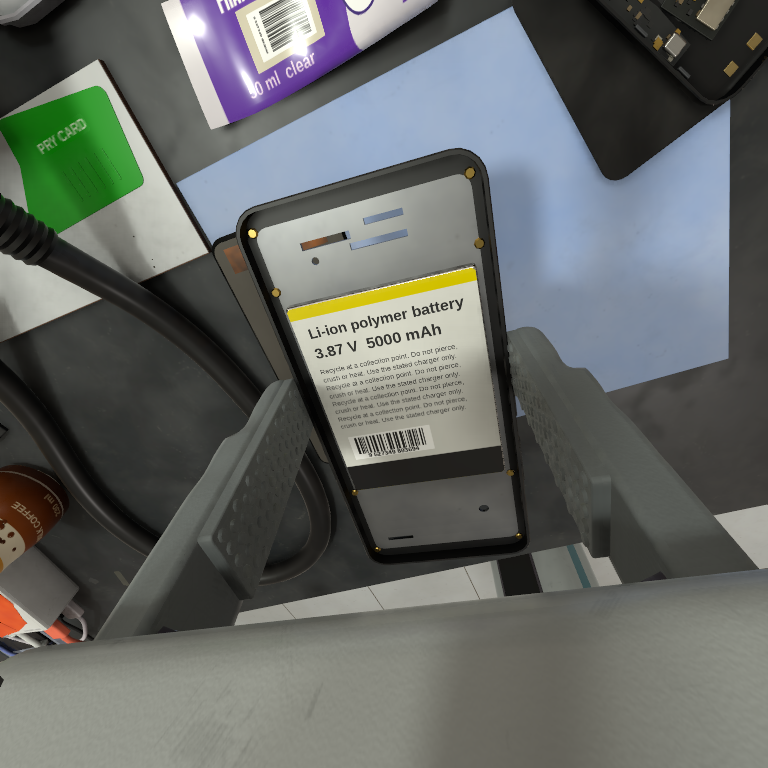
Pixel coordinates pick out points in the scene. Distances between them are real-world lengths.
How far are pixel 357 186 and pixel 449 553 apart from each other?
0.518 ft

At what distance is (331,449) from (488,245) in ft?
0.317

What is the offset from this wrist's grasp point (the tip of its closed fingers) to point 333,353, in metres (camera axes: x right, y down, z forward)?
(-0.024, -0.007, -0.011)

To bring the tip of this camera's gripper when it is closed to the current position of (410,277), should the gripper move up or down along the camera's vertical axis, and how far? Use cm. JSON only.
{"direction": "up", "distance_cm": 3.0}

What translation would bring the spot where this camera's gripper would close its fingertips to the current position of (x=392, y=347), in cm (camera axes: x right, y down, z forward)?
(-0.4, -0.9, -1.4)

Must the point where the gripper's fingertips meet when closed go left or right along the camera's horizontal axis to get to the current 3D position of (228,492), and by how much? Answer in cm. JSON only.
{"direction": "left", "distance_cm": 4.4}

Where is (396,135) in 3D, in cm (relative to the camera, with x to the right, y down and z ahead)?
(0.6, -11.2, 17.9)

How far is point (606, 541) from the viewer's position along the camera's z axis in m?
0.077

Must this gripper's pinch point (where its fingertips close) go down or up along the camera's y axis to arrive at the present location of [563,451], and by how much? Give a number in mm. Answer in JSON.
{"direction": "down", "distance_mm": 18}

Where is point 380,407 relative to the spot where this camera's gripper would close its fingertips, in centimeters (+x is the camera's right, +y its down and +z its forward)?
(-0.8, 1.2, -0.1)

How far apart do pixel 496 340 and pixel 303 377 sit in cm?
7.0

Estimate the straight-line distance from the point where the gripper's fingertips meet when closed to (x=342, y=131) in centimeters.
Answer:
11.9

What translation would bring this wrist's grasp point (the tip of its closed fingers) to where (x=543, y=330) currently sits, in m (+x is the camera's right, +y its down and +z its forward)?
(0.082, -0.027, 0.075)

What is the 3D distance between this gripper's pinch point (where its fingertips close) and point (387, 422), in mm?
18

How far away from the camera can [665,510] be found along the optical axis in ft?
0.197

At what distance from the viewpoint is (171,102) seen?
17.9 centimetres

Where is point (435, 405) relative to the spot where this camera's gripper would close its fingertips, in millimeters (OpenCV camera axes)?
(12, 11, -4)

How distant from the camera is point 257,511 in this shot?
10.0cm

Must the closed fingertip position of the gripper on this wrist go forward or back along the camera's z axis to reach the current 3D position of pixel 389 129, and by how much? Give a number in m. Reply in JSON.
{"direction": "forward", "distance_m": 0.032}

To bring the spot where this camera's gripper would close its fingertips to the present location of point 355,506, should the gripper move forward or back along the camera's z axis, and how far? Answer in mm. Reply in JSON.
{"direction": "forward", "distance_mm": 31}
